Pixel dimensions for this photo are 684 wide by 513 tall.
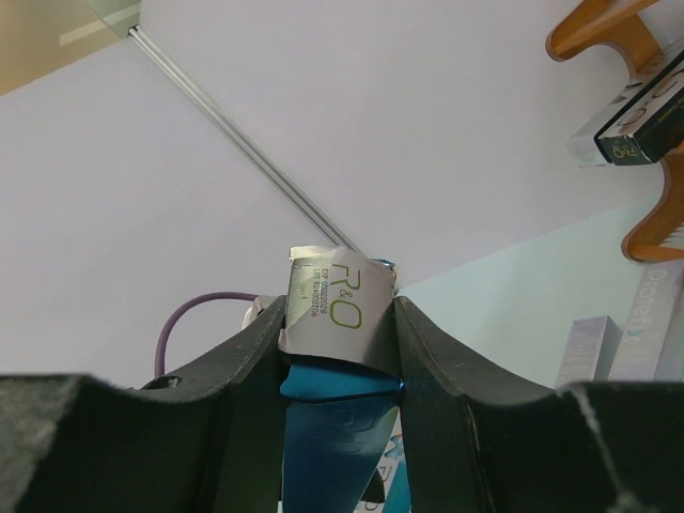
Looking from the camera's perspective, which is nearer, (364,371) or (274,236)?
(364,371)

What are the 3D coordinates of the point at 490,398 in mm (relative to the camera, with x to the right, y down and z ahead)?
(22, 21, 63)

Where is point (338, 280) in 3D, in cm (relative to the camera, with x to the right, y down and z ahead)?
(-0.3, 0.7, 13.0)

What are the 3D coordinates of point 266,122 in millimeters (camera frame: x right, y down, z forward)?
(-188, -320, 976)

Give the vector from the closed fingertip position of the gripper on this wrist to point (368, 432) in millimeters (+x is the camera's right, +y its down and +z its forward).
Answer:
(8, 36, -22)

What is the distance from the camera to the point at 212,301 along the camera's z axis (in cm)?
92.3

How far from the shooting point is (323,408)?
0.398 feet

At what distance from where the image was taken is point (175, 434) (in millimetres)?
48

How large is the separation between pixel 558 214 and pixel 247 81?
27.41 inches

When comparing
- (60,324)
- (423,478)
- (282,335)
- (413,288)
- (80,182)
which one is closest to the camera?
(423,478)

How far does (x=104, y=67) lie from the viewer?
933mm

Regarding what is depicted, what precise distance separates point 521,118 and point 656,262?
0.295 meters

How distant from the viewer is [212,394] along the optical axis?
63mm

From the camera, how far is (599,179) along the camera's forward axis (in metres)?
0.669

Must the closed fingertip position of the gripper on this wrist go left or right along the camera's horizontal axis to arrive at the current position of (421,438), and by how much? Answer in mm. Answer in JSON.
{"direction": "right", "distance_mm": 17}

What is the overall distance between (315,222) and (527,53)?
0.647m

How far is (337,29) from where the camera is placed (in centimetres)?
72.2

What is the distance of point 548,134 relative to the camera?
662 millimetres

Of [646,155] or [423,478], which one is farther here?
[646,155]

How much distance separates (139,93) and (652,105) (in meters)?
0.982

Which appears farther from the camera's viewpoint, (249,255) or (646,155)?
(249,255)

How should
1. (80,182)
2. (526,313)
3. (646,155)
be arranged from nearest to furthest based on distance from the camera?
(646,155) < (526,313) < (80,182)

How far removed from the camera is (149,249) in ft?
2.891

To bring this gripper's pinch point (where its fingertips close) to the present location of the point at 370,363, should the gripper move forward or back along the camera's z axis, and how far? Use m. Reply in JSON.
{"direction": "back", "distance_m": 0.031}

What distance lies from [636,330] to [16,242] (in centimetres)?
97.0

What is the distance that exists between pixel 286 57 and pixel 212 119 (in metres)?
0.299

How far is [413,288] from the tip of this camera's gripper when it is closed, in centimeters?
95.2
